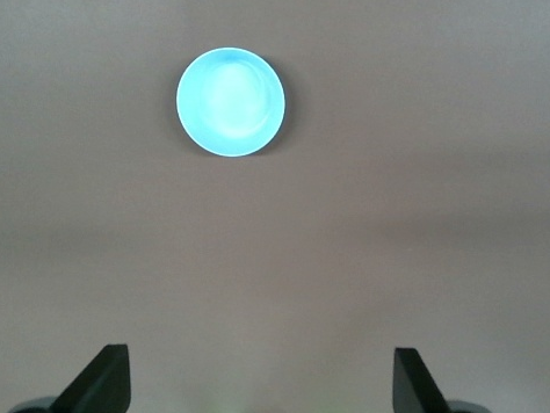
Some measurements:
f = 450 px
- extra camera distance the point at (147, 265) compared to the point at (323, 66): 9.1 cm
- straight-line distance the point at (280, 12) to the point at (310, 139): 15.2 cm
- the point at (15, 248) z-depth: 61.2 cm
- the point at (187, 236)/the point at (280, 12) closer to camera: the point at (280, 12)
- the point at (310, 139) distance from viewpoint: 55.4 cm
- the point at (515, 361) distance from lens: 65.7 cm
